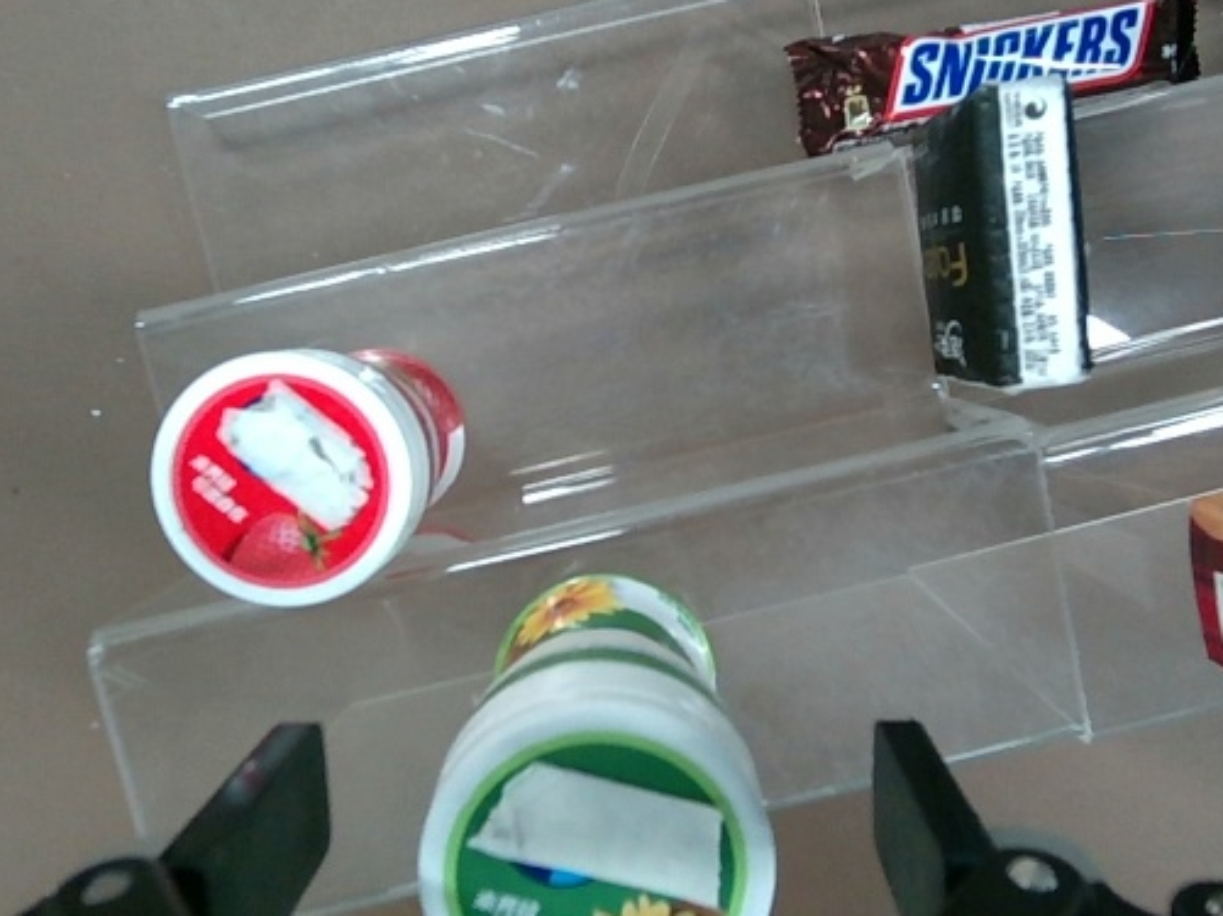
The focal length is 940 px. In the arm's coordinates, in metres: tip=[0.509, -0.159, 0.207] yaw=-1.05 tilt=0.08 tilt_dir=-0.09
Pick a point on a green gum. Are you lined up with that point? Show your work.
Green gum: pixel (599, 848)
Spot straight below the gripper: (604, 732)
Gap right in the picture ≈ -0.001 m
Gap up in the picture ≈ -0.011 m
Picture right, in the arm's axes = (cos(yaw), sin(yaw)) = (cos(-1.05), sin(-1.05)) = (0.498, -0.867)
Picture up, in the arm's axes = (-sin(yaw), cos(yaw)) = (0.867, 0.498)
Move = gap right · picture right + gap up · picture up = -0.001 · (0.498, -0.867) + (-0.011) · (0.867, 0.498) = (-0.010, -0.005) m
New position = tip + move = (0.509, -0.159) + (-0.010, -0.005) = (0.499, -0.164) m
Length of the move = √((-0.010)² + (-0.005)²) = 0.011 m
Lined up (within 0.02 m)? 0.011 < 0.02, so yes
